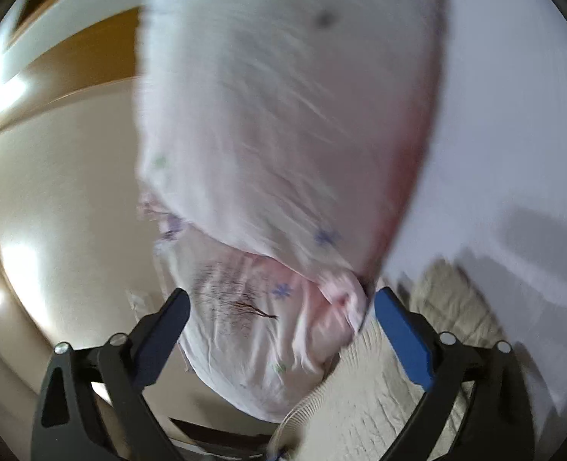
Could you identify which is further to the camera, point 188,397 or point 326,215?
point 188,397

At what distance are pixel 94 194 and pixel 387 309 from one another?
0.722 metres

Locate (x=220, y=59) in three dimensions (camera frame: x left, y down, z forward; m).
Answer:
(0.061, -0.167, 0.181)

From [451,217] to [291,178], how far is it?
161mm

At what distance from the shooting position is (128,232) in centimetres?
56.5

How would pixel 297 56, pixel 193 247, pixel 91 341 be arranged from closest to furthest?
pixel 297 56, pixel 193 247, pixel 91 341

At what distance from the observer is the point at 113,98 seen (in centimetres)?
37.5

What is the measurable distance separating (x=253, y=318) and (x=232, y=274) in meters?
0.083

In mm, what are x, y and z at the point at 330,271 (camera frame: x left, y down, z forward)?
(-62, 54, 306)

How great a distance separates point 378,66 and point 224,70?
150mm

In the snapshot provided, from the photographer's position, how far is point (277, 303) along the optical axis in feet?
1.205

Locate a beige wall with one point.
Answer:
(63,207)

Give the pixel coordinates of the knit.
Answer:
(405, 400)

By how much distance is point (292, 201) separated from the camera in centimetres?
25.9

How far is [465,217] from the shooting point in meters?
0.125

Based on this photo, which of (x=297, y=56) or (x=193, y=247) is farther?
(x=193, y=247)

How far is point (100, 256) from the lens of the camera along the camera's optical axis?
2.029 feet

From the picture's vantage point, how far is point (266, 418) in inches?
16.43

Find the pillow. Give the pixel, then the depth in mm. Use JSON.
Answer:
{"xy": [283, 131], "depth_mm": 221}

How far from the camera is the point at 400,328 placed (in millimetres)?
81
